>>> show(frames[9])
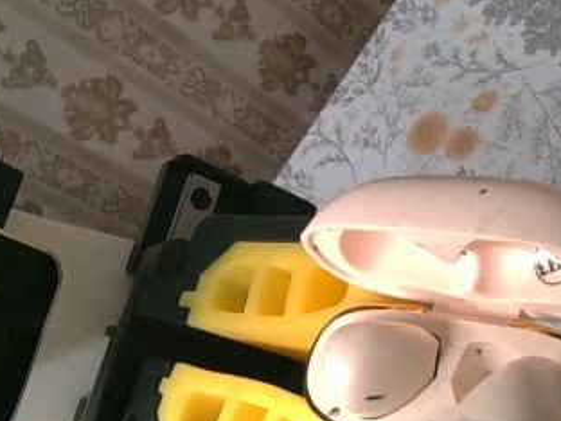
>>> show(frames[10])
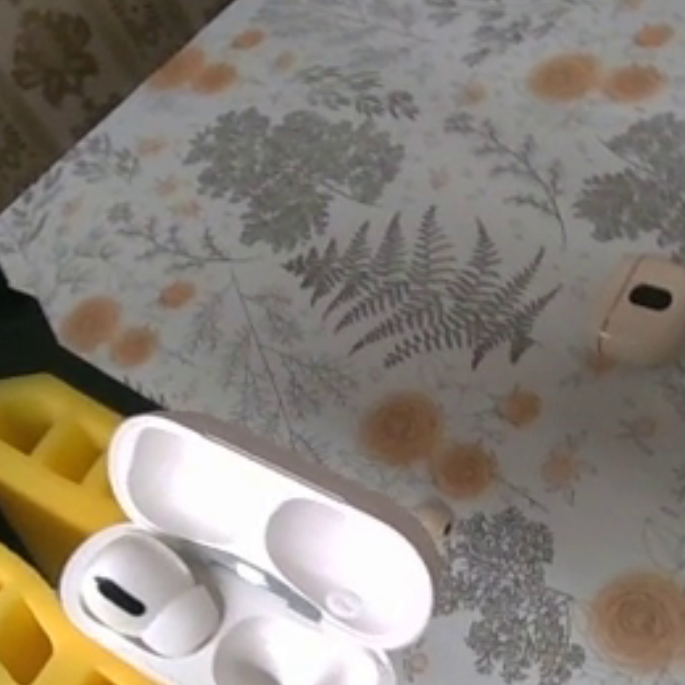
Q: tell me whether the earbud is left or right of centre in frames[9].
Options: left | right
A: right
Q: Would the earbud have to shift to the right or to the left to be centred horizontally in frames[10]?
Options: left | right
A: right
